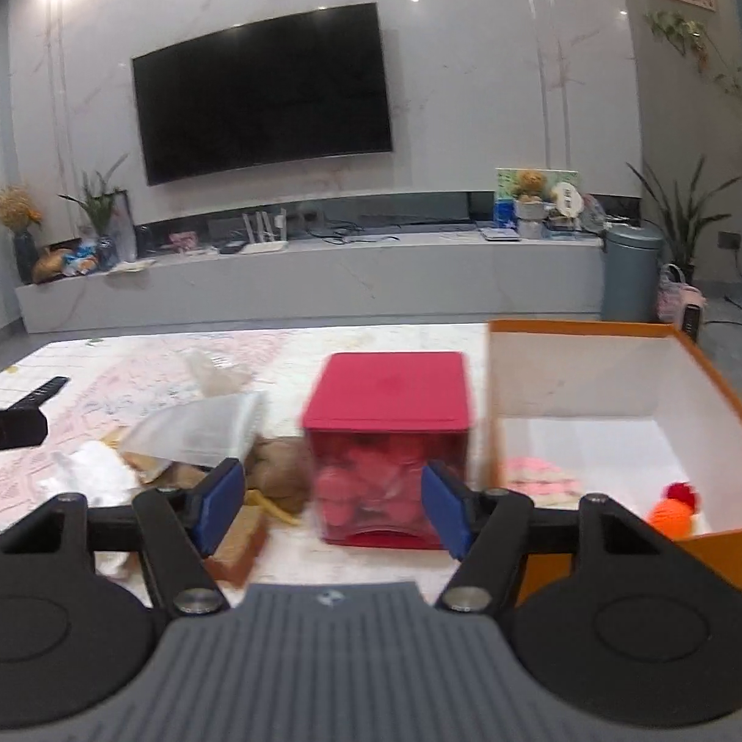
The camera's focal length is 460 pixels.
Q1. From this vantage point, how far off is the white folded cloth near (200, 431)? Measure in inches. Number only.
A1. 15.2

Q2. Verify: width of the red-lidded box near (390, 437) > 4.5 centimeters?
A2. yes

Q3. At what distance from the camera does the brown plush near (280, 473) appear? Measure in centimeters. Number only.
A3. 35.9

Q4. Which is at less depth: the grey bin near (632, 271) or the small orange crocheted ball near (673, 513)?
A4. small orange crocheted ball

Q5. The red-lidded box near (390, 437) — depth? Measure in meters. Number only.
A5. 0.302

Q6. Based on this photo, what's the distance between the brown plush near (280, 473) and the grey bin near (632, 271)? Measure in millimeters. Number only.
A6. 1564

